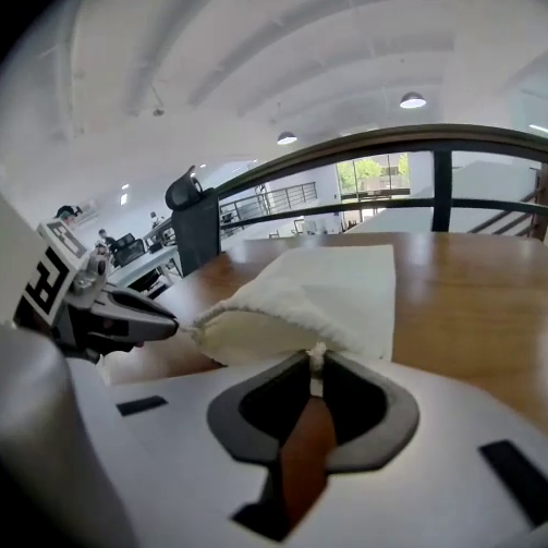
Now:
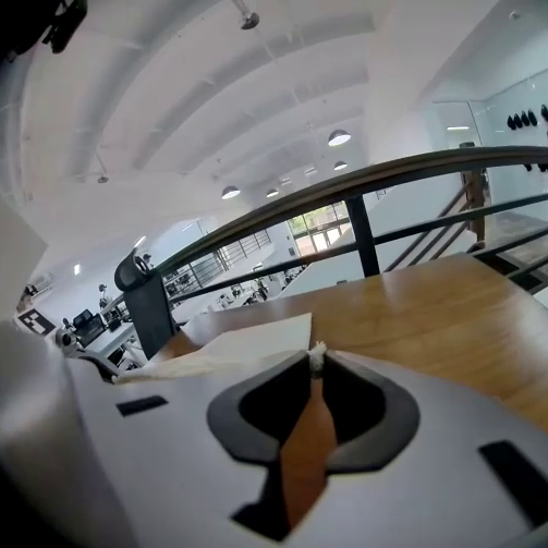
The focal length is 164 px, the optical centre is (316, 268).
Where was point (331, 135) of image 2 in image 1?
[405, 97]
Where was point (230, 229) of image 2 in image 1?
[301, 156]
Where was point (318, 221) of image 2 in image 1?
[369, 187]
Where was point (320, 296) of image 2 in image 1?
[394, 237]
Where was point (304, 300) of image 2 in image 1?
[375, 237]
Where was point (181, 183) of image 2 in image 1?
[237, 123]
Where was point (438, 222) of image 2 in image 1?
[516, 206]
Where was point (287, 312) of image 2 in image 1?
[355, 243]
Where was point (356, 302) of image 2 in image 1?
[437, 248]
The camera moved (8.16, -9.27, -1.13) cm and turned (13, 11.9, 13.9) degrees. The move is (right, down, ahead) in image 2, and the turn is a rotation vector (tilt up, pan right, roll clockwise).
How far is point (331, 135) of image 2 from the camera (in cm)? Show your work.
Same point in image 1: (405, 97)
Lens distortion: too large to triangulate
Depth by eye ≈ 295.6 cm
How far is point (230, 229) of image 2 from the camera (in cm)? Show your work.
Same point in image 1: (301, 156)
Lens distortion: too large to triangulate
Depth by eye ≈ 58.1 cm
